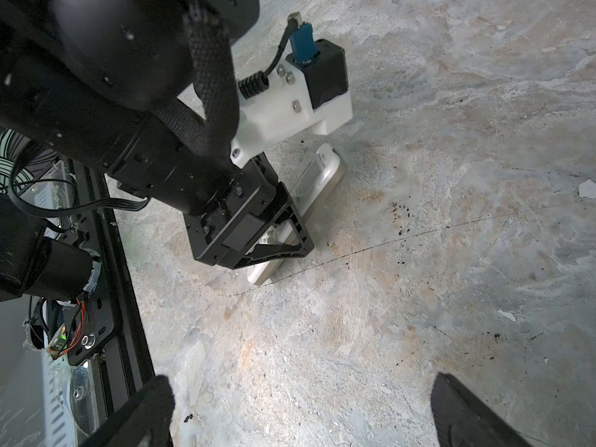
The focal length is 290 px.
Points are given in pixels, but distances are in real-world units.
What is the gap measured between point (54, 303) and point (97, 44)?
417mm

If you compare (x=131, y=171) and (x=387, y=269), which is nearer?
(x=131, y=171)

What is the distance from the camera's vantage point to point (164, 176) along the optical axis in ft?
0.532

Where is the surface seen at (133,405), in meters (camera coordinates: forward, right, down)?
(0.079, -0.045, 0.046)

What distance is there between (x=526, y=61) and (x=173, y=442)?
1.537ft

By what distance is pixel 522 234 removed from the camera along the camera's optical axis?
224mm

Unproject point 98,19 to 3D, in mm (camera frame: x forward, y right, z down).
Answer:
(91, -62, -60)

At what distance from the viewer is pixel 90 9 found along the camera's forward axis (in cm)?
9.0

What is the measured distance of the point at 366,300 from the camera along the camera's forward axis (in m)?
0.247

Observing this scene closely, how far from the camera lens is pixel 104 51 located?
97 mm

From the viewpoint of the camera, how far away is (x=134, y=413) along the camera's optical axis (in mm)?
77

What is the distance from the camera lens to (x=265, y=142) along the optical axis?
18.3 cm

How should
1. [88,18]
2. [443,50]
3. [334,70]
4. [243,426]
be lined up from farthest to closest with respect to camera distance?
[443,50]
[243,426]
[334,70]
[88,18]

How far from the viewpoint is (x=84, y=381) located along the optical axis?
0.321 metres

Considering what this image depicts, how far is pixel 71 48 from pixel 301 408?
24.9 centimetres

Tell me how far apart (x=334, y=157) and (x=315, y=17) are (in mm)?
316

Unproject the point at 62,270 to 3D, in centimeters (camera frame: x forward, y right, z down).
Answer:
(33.2, -26.9, 5.0)

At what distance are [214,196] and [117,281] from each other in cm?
26.4

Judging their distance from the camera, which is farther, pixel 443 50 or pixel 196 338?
pixel 443 50

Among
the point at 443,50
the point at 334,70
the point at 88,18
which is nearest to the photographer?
the point at 88,18

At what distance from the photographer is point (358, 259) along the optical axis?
0.263 m

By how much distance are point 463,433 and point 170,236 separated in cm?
35.5

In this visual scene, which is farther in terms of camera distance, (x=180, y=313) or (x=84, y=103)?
(x=180, y=313)
